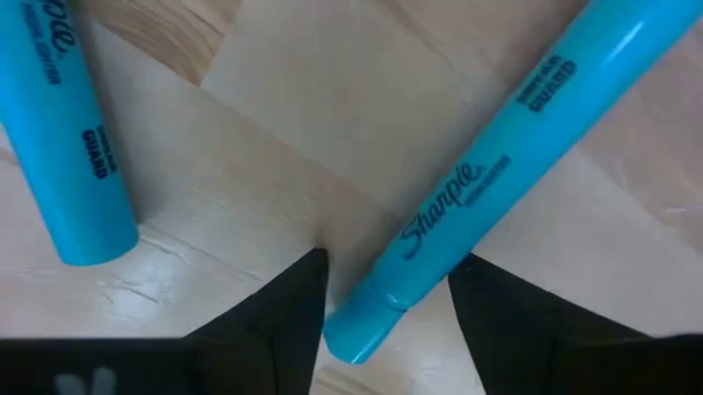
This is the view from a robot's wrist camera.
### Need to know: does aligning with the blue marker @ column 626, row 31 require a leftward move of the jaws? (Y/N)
N

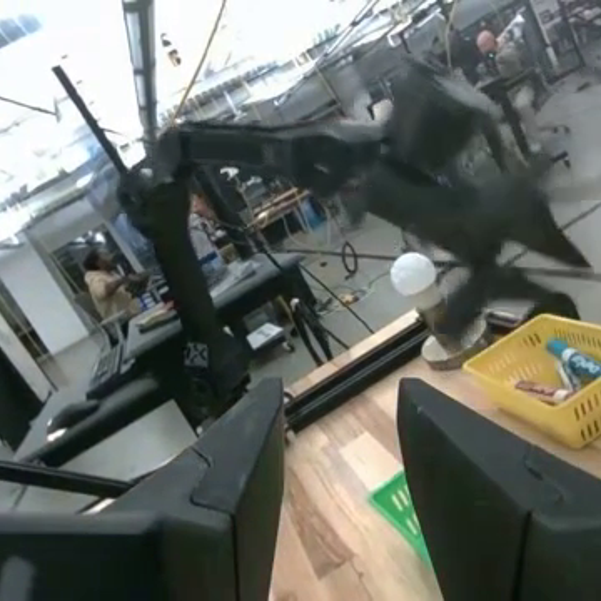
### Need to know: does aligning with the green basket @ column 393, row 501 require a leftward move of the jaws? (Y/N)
N

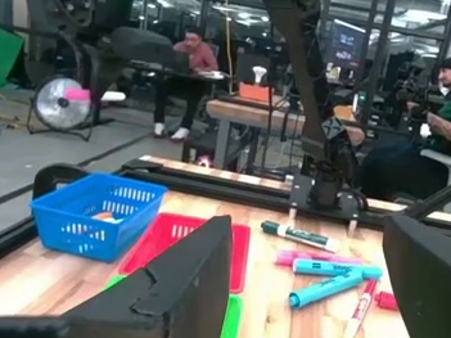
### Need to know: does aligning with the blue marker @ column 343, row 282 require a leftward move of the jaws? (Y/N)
N

